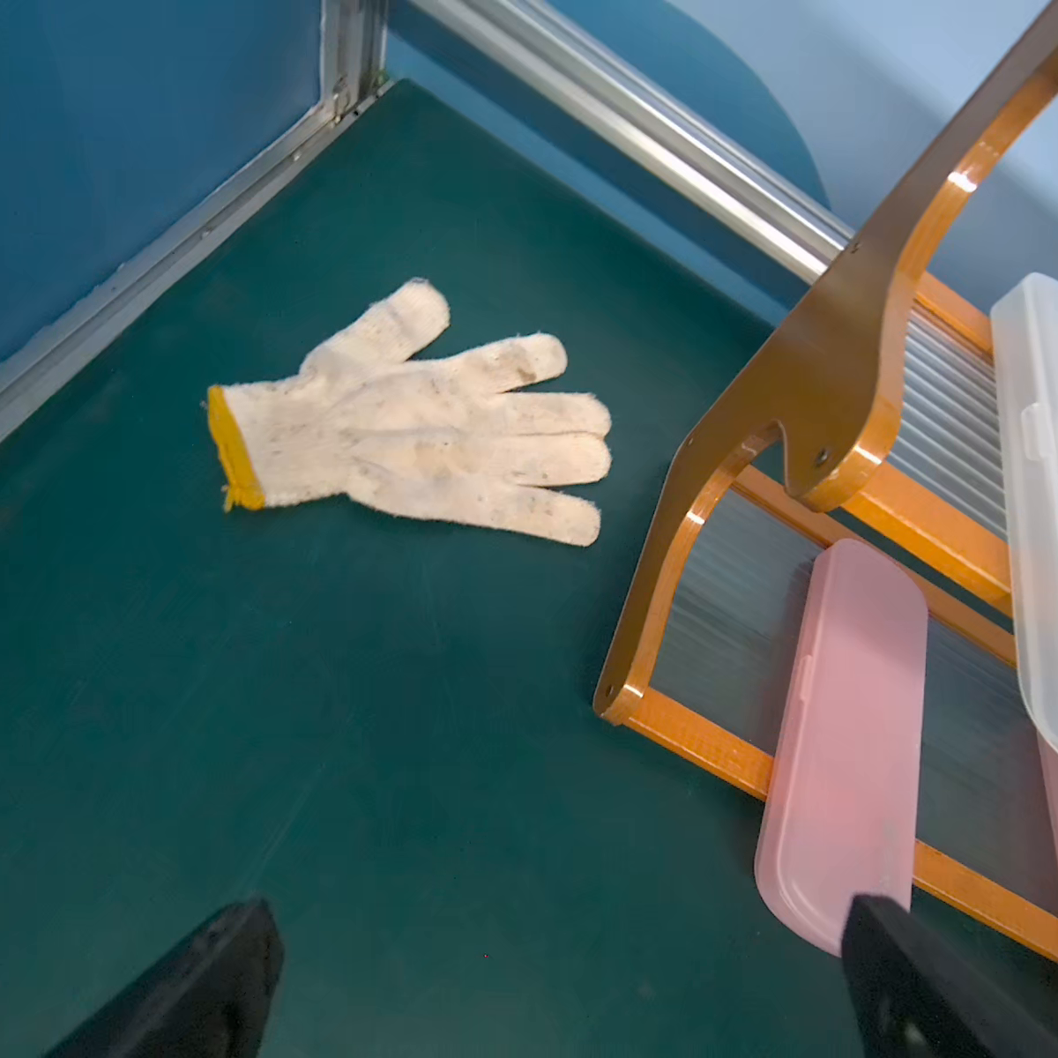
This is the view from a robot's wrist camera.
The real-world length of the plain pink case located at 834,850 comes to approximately 21cm.
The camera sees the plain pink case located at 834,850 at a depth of 26cm.
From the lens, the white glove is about 30cm away.
